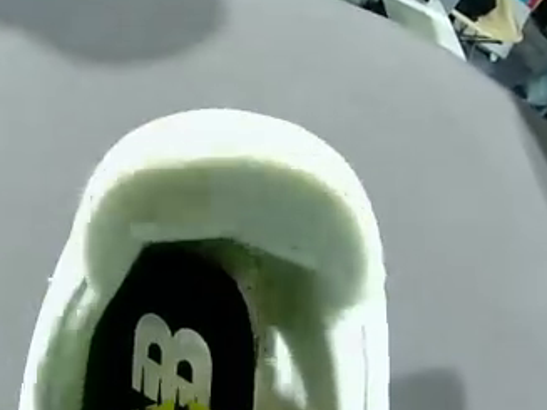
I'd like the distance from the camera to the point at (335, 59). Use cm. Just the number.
23.6
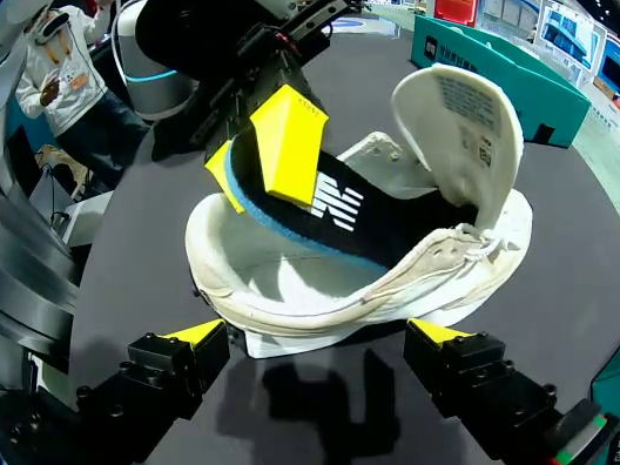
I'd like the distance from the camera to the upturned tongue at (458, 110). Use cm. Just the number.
9.0
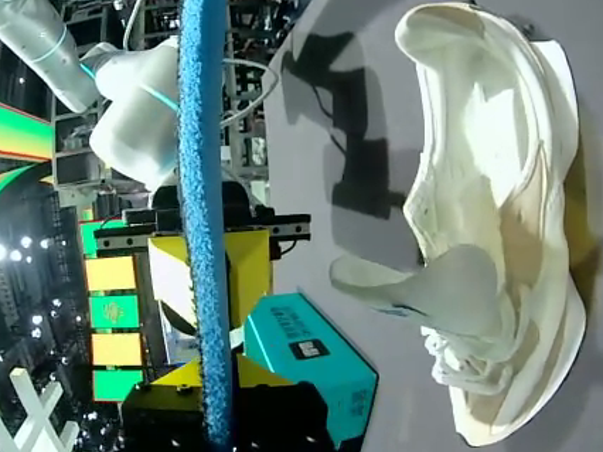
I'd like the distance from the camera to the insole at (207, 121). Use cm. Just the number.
5.4
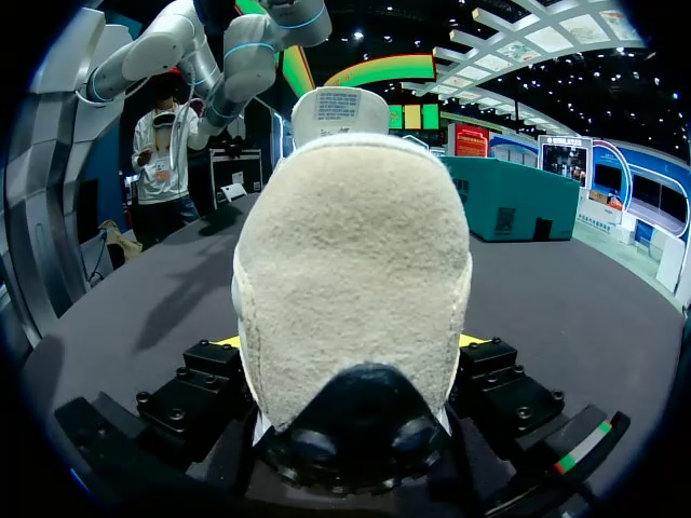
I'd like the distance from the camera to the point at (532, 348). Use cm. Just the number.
12.1
